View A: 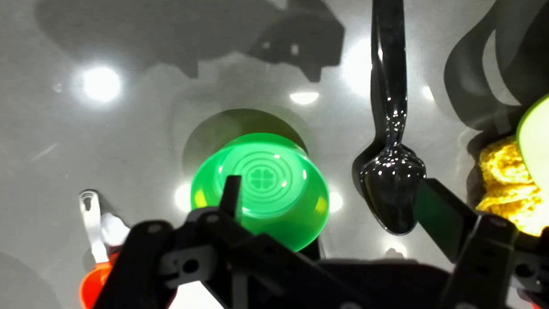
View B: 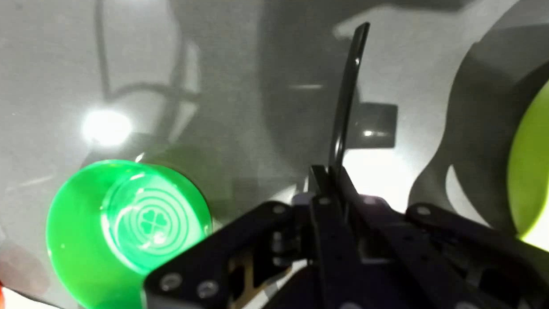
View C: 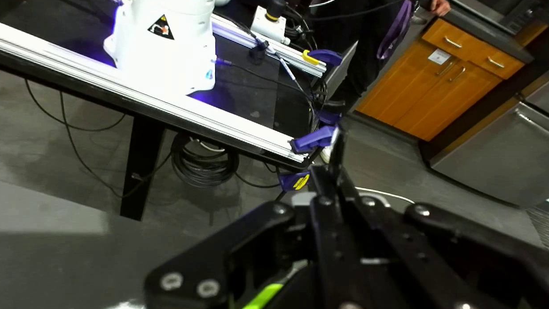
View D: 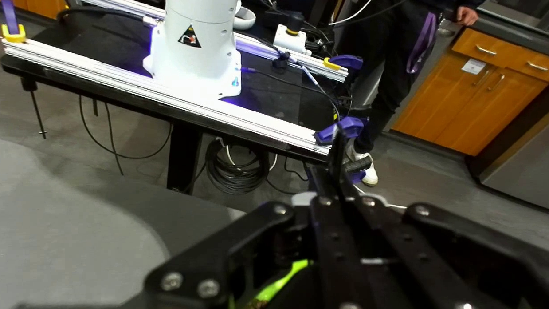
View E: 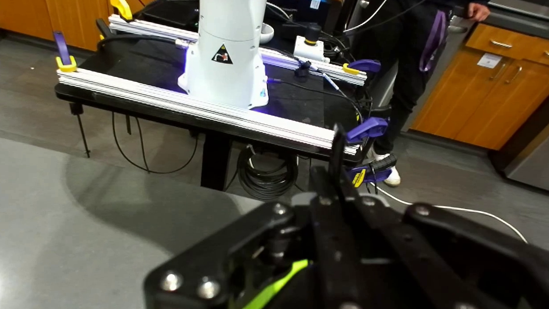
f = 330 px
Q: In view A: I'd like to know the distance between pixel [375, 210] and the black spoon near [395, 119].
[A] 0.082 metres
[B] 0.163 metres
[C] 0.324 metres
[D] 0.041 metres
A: A
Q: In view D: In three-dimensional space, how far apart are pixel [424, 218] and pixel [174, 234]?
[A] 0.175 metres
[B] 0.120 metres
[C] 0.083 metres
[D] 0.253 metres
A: D
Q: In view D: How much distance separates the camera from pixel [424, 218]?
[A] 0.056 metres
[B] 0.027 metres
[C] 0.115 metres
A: C
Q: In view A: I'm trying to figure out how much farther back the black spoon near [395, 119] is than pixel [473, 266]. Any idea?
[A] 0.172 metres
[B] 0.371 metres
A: A
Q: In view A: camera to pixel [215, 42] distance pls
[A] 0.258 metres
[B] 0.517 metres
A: A
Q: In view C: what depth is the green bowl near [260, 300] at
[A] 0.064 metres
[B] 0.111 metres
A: B
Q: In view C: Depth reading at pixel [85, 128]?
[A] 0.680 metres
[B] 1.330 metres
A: B
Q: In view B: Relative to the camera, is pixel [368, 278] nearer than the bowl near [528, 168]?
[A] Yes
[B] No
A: A
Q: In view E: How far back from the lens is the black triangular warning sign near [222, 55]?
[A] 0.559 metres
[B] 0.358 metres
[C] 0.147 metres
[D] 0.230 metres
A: A
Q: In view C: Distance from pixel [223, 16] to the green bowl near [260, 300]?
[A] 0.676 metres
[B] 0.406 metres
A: A
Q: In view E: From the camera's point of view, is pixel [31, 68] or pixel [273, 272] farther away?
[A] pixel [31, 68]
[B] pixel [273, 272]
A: A
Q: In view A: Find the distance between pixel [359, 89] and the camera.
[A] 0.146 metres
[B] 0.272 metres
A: B
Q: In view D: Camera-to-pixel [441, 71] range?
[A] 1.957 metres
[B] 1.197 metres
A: A
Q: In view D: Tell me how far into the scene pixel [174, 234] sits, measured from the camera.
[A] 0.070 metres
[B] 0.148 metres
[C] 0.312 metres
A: C
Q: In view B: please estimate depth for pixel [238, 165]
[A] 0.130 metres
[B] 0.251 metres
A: B
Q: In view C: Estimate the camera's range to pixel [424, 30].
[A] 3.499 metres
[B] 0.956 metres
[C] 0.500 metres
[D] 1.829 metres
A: D
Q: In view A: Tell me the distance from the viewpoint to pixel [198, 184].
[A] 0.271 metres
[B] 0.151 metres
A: A
